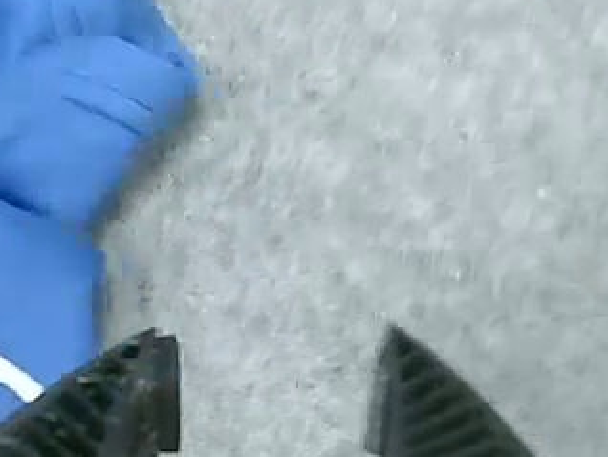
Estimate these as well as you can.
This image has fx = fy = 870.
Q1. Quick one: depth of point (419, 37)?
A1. 0.248 metres

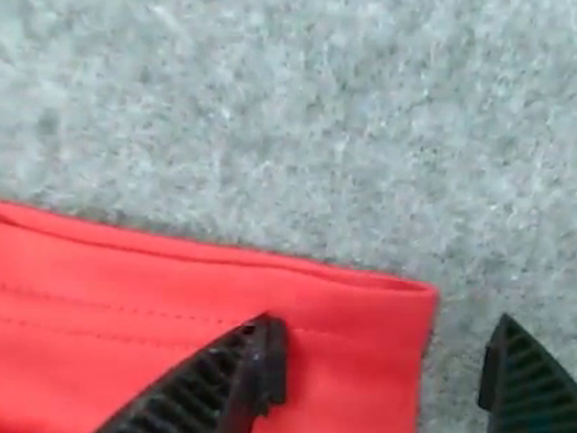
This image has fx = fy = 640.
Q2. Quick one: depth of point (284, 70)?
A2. 0.115 metres

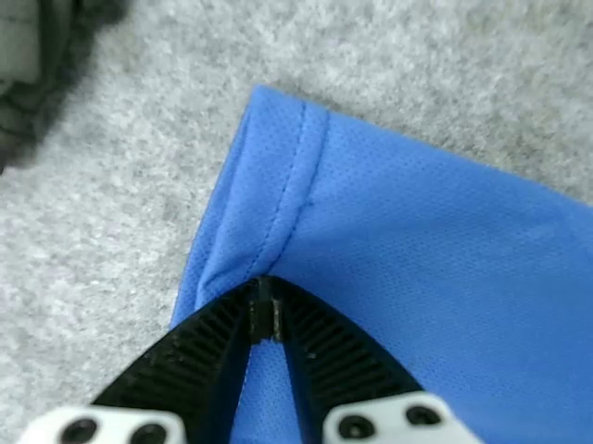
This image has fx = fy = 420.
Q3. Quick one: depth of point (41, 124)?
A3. 0.105 metres

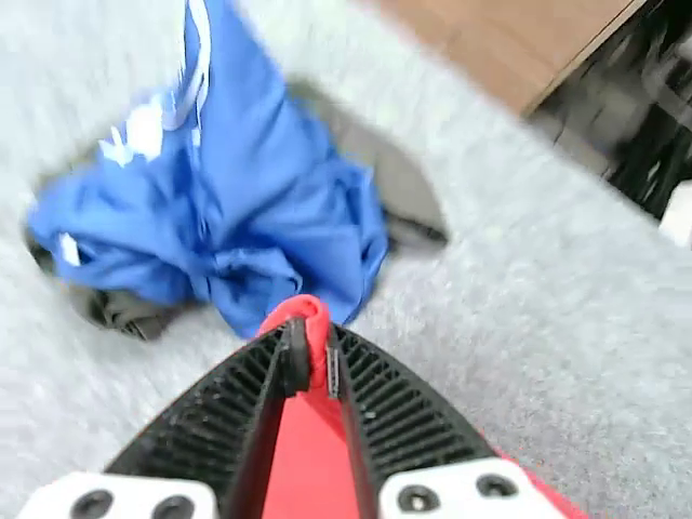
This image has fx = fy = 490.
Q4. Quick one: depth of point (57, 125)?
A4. 0.368 metres

